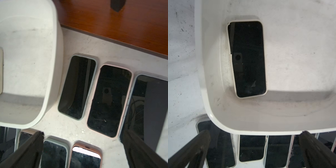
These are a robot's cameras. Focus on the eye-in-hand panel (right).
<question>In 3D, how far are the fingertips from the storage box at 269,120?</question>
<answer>10.3 cm, roughly.</answer>
